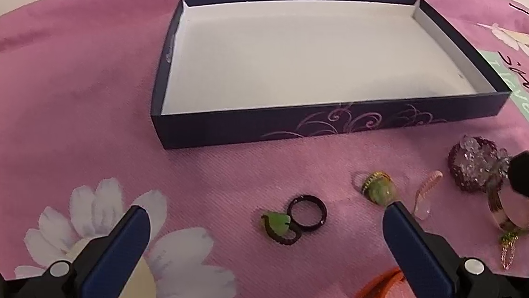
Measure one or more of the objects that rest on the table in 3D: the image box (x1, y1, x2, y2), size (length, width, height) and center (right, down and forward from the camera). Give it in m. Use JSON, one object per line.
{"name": "green stone ring", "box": [261, 211, 302, 246], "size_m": [0.023, 0.015, 0.016], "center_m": [0.009, 0.041, 0.145]}

